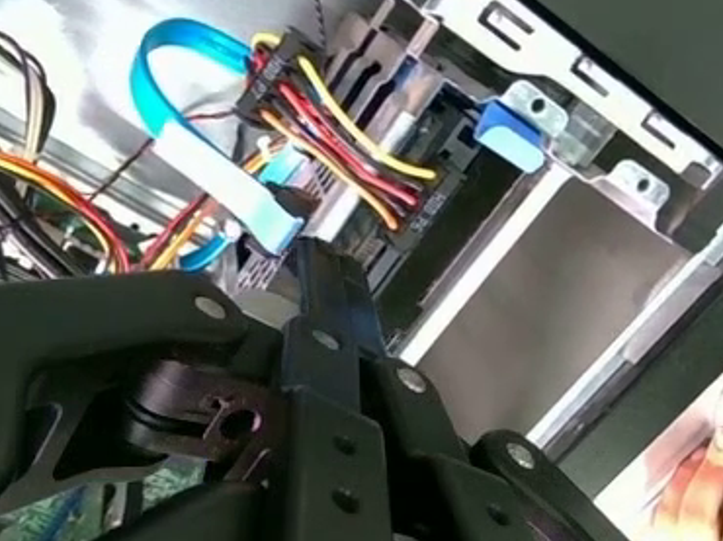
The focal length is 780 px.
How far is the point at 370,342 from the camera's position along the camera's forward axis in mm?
138

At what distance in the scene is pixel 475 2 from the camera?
0.556 ft

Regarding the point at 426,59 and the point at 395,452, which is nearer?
the point at 395,452

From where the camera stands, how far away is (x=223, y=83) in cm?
33.3

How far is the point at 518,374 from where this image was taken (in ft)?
0.924

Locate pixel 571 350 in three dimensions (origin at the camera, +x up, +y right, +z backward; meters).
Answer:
(-0.027, 0.068, -0.261)

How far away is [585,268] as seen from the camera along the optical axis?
0.905ft

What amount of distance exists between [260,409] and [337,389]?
1.2cm

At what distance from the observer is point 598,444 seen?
0.217m

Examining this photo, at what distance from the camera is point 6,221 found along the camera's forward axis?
258 millimetres

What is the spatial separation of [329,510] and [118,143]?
0.945 ft

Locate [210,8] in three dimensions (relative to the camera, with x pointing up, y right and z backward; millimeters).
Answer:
(107, -62, -320)

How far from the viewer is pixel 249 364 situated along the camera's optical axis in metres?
0.121

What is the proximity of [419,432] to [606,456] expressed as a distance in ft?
0.406

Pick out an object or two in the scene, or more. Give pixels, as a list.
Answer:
- light blue ribbon cable [149,81]

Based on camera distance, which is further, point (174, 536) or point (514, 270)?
point (514, 270)

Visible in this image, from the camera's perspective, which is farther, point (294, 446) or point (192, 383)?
point (192, 383)

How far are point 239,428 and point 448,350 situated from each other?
0.227m
